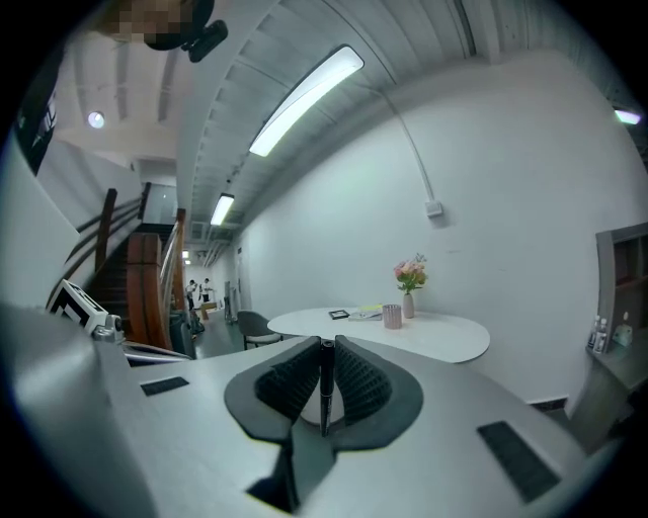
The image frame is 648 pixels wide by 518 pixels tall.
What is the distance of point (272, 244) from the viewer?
7.354 ft

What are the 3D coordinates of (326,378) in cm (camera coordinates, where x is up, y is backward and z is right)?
(-9.7, -10.6, 0.0)

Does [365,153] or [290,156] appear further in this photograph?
[290,156]

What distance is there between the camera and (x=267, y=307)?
245.4 centimetres

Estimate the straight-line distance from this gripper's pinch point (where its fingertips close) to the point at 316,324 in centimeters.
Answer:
81.7

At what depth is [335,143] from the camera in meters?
1.320

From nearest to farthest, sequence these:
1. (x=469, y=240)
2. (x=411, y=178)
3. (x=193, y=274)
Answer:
(x=469, y=240) → (x=411, y=178) → (x=193, y=274)

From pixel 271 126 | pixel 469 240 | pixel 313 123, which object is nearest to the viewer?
pixel 469 240

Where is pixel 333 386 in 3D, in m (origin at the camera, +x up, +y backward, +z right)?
(-0.109, -0.109, 0.006)

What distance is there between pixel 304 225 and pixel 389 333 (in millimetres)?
1388

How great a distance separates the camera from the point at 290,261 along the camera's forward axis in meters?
1.903

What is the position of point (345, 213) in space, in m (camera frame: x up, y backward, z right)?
(0.389, -1.266, 0.166)

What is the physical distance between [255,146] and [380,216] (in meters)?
1.293

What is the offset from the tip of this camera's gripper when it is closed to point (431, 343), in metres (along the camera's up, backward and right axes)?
(-0.246, -0.337, 0.383)

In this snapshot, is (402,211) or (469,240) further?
(402,211)

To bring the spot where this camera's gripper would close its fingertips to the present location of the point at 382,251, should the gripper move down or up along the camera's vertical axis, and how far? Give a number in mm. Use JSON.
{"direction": "up", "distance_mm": 112}

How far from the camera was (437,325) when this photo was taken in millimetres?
579

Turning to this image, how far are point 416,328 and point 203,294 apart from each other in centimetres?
611.6

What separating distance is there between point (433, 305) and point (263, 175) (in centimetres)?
262.1

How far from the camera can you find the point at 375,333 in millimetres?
632

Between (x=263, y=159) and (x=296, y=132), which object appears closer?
(x=296, y=132)

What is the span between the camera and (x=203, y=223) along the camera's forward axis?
311.9cm

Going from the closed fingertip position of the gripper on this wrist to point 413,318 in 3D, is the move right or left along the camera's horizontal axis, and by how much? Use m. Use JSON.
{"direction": "right", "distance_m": 0.475}

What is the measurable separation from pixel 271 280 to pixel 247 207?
1.875 metres

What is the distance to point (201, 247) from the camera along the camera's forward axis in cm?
411.0

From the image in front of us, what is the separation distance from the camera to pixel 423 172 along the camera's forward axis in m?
0.802

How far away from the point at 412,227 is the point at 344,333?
0.748 meters
